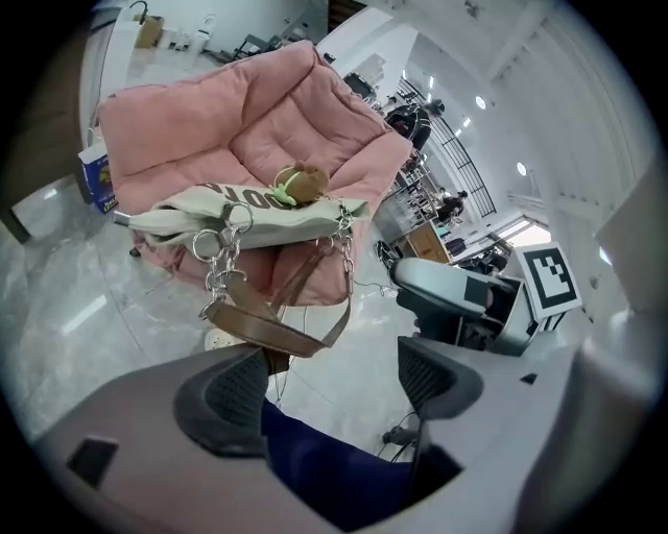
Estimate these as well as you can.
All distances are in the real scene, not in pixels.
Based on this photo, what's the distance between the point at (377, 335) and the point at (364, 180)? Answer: around 120.2 cm
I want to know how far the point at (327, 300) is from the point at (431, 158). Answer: around 665.8 cm
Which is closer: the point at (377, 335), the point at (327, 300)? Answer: the point at (327, 300)
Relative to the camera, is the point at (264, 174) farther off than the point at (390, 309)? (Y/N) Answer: N
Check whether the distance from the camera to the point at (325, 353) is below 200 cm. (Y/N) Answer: Y
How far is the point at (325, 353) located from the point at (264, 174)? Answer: around 91.1 cm
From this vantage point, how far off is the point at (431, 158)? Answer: around 439.7 cm
